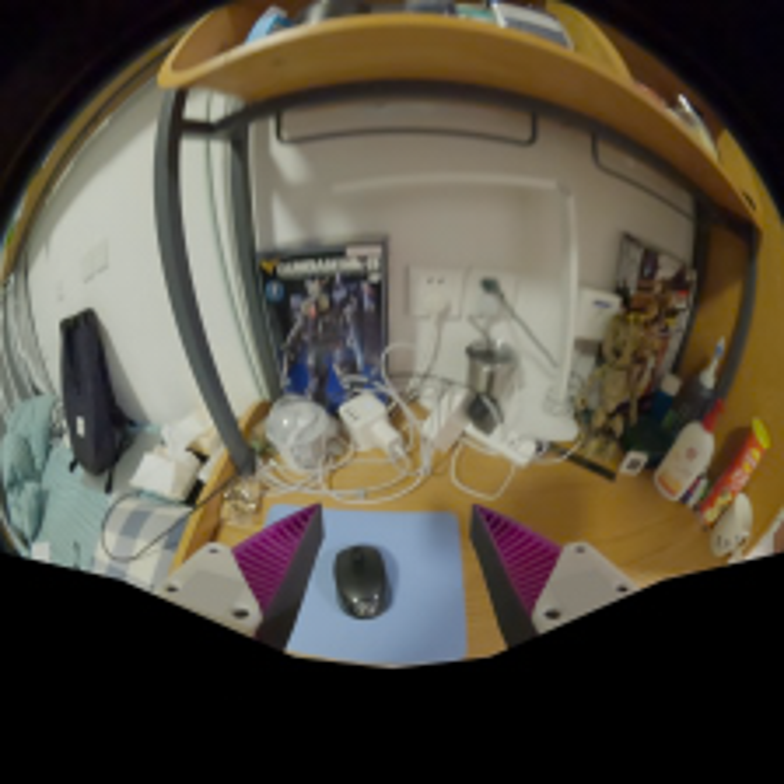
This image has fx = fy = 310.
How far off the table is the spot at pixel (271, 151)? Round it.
48 centimeters.
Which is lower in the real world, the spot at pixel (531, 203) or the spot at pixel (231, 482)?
The spot at pixel (231, 482).
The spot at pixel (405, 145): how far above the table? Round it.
45 centimeters.
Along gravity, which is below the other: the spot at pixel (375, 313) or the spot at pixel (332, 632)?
The spot at pixel (332, 632).
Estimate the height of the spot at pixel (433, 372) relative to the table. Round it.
5 centimeters.
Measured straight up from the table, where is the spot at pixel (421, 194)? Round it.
37 centimeters.
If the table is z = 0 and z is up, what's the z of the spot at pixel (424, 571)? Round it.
0 centimeters.
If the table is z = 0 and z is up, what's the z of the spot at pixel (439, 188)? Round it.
38 centimeters.
